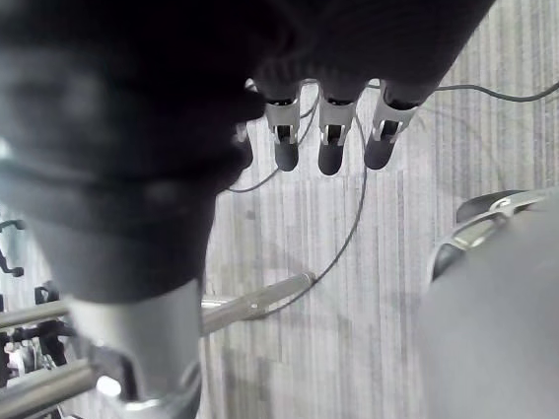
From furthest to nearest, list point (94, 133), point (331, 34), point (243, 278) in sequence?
point (243, 278) > point (331, 34) > point (94, 133)

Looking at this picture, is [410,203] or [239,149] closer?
[239,149]

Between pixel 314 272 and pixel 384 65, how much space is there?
25.74 inches

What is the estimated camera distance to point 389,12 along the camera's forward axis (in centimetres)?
6.4

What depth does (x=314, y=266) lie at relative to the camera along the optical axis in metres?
0.70

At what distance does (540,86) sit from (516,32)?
4.05 inches

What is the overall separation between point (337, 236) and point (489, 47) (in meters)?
0.44

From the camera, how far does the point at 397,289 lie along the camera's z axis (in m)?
0.61

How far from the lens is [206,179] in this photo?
58mm

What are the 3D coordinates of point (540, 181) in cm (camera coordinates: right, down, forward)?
(43.6, -4.6, 49.0)

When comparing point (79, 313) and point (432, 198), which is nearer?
point (79, 313)

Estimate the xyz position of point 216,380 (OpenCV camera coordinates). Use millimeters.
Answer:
(-189, 512, 875)

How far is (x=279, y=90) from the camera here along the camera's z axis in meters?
0.10

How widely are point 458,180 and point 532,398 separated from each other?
0.50 m

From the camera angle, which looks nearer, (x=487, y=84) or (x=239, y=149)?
(x=239, y=149)

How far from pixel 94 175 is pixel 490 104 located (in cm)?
65.0

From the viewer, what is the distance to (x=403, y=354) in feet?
1.97

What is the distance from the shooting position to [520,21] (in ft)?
1.65

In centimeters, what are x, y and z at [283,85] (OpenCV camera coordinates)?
(0.1, -4.0, 9.8)

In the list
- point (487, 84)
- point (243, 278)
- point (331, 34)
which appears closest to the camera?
point (331, 34)

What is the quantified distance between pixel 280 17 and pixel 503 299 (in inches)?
7.69

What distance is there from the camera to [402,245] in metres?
0.60

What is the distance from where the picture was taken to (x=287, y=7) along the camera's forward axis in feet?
0.18
